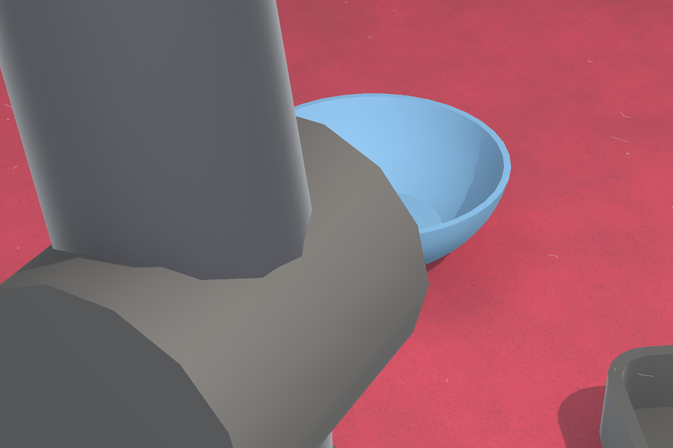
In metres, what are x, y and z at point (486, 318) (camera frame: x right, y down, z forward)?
(0.062, 0.039, 0.550)

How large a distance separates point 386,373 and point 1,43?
264 mm

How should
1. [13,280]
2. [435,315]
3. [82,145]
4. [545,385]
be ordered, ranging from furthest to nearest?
[435,315] > [545,385] > [13,280] > [82,145]

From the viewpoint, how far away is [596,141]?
66.5 centimetres

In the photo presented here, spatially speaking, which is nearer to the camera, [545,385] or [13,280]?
[13,280]

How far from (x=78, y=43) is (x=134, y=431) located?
9.4 cm

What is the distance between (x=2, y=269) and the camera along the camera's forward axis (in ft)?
1.91

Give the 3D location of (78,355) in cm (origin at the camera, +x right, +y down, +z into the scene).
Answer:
(-6.0, 3.1, 31.2)

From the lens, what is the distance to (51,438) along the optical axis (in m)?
0.34

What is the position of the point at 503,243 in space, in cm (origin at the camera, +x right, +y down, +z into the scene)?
(7.4, 0.9, 59.4)

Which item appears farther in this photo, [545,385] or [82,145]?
[545,385]

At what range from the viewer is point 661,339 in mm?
538

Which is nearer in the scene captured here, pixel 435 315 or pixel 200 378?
pixel 200 378

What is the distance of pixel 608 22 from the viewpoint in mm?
776

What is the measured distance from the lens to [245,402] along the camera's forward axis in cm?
30.4

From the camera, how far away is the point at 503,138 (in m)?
0.67

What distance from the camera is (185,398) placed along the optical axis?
0.983ft

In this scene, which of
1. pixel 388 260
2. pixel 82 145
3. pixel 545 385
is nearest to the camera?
pixel 82 145

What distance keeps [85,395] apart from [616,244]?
331mm

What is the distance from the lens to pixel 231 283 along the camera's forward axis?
315 mm

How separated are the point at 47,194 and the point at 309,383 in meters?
0.08

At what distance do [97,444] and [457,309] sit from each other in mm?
254

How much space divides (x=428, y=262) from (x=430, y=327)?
0.03 m
